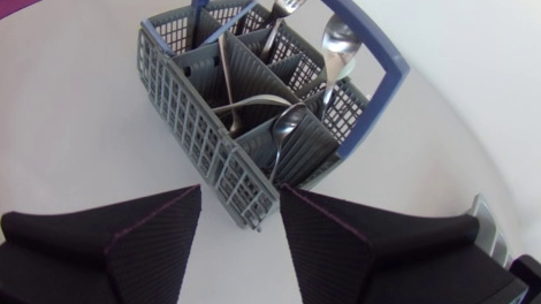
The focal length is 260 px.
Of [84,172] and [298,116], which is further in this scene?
[84,172]

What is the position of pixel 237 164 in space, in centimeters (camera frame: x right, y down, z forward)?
(-2.3, 0.9, 18.8)

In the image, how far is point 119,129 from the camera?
0.906 feet

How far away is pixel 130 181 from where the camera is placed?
0.833ft

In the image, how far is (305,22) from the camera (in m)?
0.52

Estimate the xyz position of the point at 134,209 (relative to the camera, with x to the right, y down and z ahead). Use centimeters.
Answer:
(-3.8, 1.7, 6.7)

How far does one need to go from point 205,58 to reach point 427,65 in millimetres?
598

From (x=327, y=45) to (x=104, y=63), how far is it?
1.018 feet

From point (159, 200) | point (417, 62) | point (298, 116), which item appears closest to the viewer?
point (159, 200)

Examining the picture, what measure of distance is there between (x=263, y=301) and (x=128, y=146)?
22.6 centimetres

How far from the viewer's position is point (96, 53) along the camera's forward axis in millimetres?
316

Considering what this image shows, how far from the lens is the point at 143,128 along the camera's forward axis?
0.29 m

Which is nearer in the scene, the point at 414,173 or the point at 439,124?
the point at 414,173

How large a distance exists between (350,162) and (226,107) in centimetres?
20.5

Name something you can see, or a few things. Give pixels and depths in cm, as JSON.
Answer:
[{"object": "steel spoon", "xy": [338, 38], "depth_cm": 22.1}]

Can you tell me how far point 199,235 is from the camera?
0.25 metres

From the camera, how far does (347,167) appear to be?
355mm

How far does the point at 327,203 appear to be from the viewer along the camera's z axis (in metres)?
0.08
